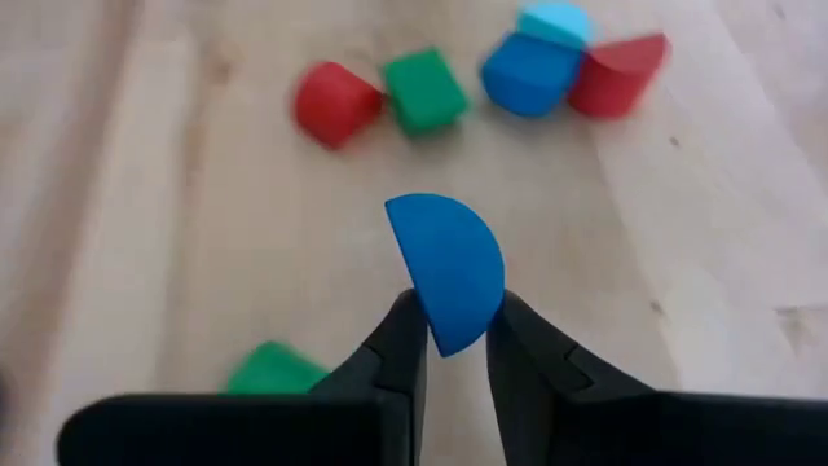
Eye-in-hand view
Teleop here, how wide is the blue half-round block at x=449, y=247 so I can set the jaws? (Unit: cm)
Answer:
2.1 cm.
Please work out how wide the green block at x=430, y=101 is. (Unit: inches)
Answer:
1.1 in.
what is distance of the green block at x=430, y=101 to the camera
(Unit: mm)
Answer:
179 mm.
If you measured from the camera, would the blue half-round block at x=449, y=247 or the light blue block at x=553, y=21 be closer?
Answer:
The blue half-round block.
